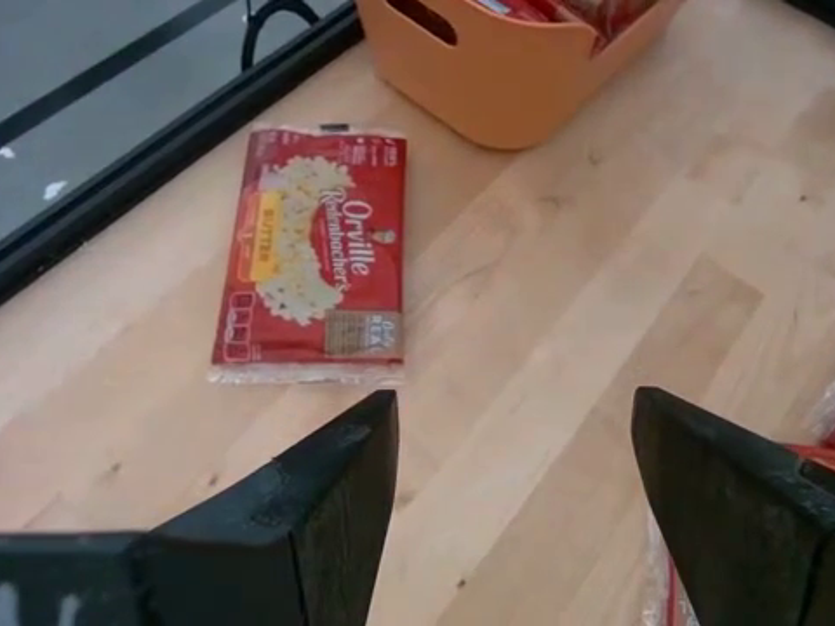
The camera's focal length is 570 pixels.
Query: Which side of the fingers is the red popcorn bag at <312, 296> on, and how far over? In cm, please.
Result: 10.0 cm to the left
Query: Distance the end effector must still advance to draw level with the red popcorn bag at <312, 296>? In cm, please.
Result: 21.0 cm
